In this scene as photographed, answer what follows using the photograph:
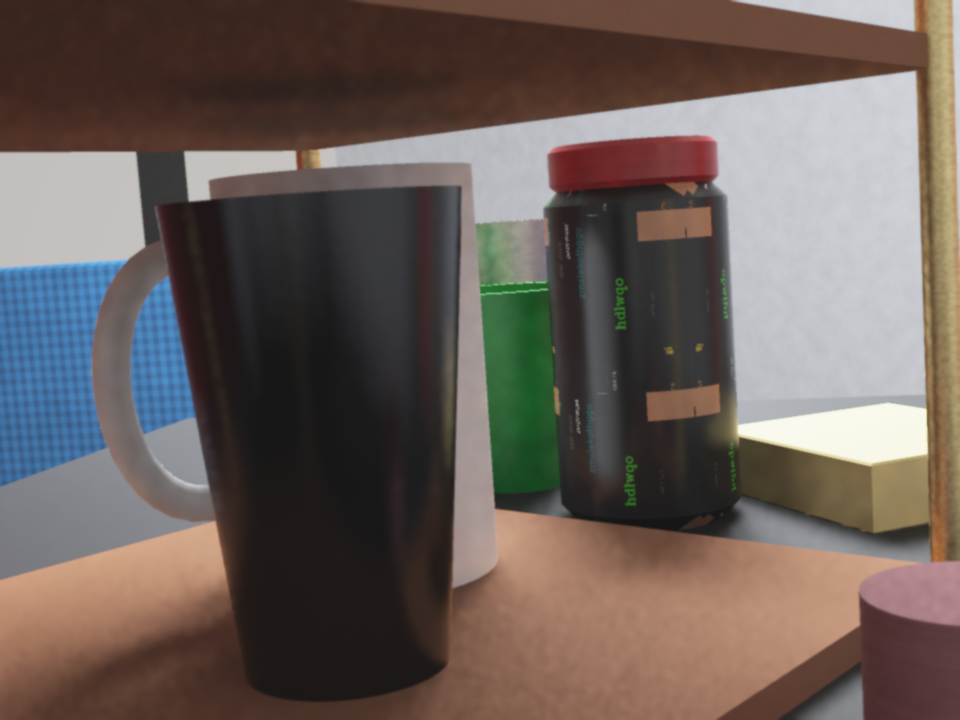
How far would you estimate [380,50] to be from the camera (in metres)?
0.22

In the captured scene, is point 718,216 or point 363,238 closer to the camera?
point 363,238

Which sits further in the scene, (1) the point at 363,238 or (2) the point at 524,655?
(2) the point at 524,655

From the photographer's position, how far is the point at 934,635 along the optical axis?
19.6 centimetres

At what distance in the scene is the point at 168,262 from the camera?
267 mm

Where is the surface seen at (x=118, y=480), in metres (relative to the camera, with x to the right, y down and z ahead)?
(-0.165, 0.055, 0.581)

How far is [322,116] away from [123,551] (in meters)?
0.16

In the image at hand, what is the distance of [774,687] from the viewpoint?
0.26 meters

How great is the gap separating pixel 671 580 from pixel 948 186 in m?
0.12

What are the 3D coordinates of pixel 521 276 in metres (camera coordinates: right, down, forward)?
(0.019, -0.038, 0.578)

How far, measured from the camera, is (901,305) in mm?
4052

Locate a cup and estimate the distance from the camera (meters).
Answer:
[327,425], 0.255 meters

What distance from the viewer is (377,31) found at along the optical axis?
197mm

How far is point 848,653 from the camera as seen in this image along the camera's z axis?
0.944 ft

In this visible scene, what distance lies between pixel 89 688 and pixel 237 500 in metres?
0.06

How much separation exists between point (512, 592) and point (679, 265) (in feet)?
0.42

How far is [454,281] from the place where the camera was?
0.893ft

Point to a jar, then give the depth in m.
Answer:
[642,332], 0.409 m
